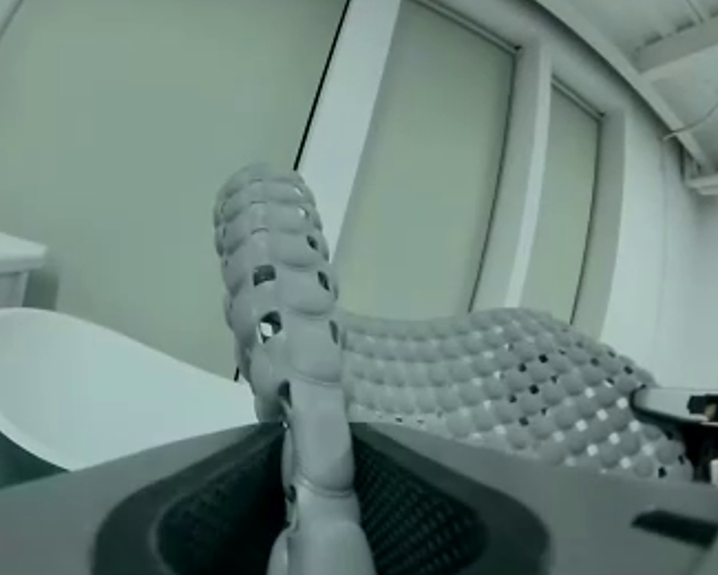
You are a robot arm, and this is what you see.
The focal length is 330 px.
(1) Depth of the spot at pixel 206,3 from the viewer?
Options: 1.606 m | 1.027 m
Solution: 1.027 m
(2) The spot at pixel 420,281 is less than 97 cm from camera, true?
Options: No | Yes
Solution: No
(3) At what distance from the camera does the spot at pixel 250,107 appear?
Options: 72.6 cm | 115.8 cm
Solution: 115.8 cm
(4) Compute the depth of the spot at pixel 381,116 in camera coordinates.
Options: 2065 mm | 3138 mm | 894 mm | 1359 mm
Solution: 1359 mm
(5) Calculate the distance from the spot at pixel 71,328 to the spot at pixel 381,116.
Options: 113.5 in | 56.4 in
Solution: 56.4 in
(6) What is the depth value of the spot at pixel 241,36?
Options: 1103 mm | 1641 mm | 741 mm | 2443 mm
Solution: 1103 mm
